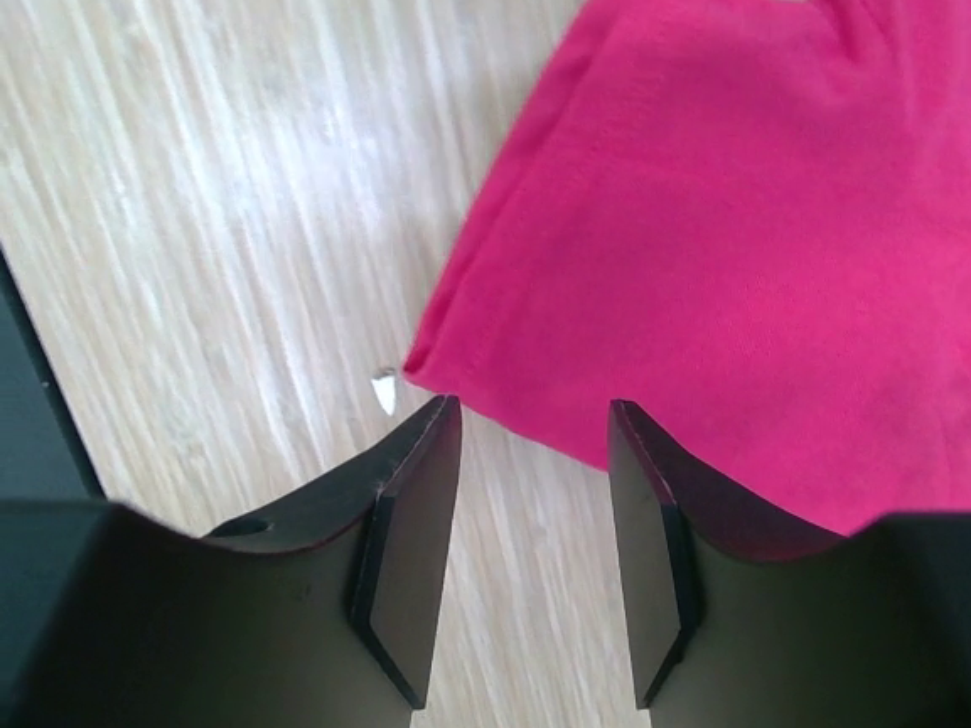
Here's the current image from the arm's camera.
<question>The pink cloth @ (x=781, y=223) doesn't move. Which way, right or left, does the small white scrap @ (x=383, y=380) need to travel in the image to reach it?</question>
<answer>Right.</answer>
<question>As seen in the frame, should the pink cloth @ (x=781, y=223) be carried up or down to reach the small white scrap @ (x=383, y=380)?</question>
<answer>Down.</answer>
